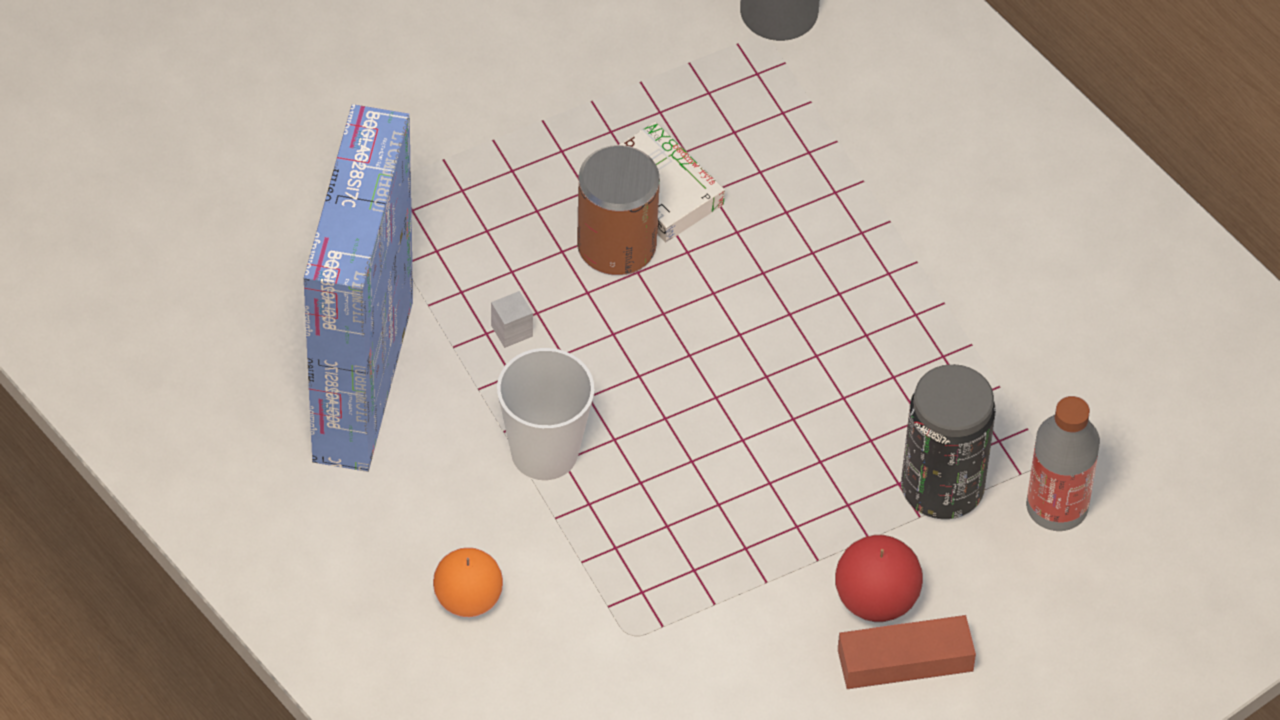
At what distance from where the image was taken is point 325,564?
472.4 centimetres

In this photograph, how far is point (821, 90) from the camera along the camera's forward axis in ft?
16.530

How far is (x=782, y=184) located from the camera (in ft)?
16.314

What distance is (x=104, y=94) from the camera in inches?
197.44

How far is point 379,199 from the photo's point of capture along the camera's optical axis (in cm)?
459.7

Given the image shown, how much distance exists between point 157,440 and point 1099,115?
0.950 meters

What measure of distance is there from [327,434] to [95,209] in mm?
364

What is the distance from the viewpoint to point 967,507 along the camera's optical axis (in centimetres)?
475.2

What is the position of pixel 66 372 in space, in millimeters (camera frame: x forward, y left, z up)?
(4834, 521, -11)

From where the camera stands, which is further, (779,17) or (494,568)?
(779,17)

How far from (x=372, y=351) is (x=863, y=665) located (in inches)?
20.10

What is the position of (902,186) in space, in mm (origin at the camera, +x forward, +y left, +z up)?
(4976, -245, 162)

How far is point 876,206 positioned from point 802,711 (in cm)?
55.3

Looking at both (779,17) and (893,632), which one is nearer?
(893,632)

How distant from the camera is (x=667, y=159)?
4955mm

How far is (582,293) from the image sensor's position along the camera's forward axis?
4.896 meters
